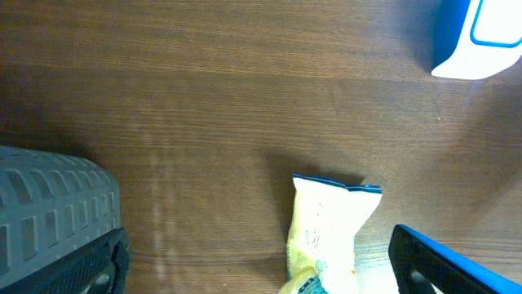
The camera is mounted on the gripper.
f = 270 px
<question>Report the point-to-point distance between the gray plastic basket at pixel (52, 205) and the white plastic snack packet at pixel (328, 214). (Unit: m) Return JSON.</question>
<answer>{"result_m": 0.275}</answer>
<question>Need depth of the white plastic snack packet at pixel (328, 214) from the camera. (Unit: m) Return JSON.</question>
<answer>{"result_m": 0.326}</answer>
